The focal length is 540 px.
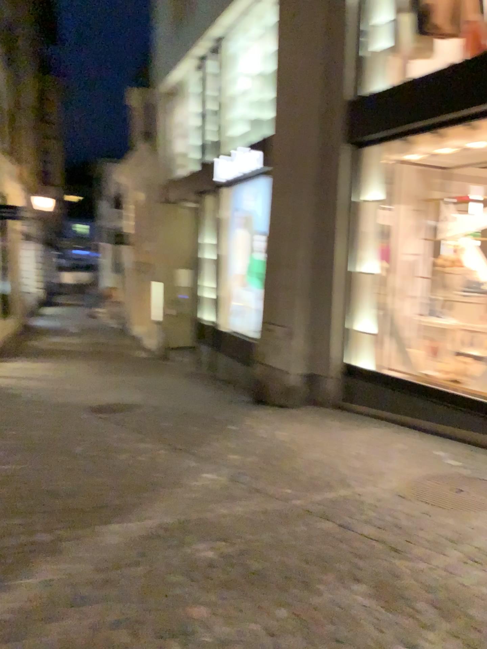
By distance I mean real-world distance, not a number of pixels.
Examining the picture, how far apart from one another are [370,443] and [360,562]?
2.08 metres

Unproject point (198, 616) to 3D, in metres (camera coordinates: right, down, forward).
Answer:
(-0.18, 1.21, 2.19)

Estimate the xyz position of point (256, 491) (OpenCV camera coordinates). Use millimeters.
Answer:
(93, 1179, 3650)

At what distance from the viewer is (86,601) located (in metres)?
2.29

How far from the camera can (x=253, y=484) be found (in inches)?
150

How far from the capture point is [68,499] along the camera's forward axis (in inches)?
138

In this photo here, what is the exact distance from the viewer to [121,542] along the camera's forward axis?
9.40 feet

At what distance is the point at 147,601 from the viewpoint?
90.5 inches

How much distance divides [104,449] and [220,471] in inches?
47.3

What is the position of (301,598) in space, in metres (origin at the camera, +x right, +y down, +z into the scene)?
(0.26, 1.21, 2.33)

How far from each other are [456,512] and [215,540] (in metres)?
1.50

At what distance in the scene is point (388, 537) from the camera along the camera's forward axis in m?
2.94

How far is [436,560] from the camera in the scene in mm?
2719

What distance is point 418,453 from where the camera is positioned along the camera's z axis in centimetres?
438

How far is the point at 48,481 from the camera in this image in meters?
3.84
